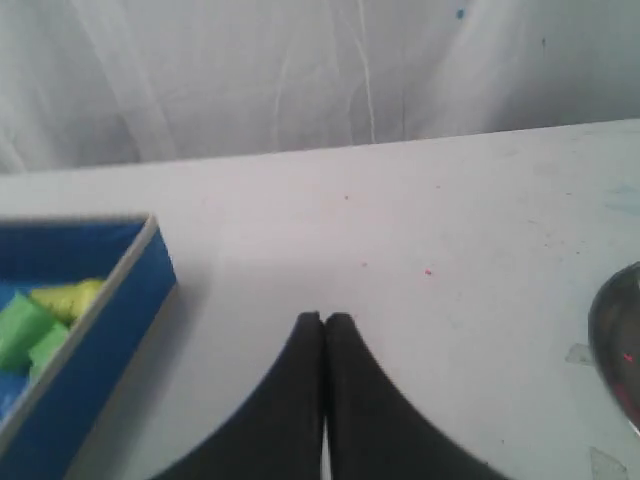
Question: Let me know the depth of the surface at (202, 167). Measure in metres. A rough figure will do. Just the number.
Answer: 0.69

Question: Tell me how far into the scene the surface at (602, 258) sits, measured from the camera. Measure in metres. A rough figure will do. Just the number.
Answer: 0.47

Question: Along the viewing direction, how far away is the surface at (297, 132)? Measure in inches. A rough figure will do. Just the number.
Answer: 30

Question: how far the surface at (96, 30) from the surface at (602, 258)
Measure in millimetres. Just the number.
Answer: 664

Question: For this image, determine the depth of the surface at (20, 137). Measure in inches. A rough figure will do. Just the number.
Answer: 30

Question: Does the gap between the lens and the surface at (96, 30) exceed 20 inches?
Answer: yes

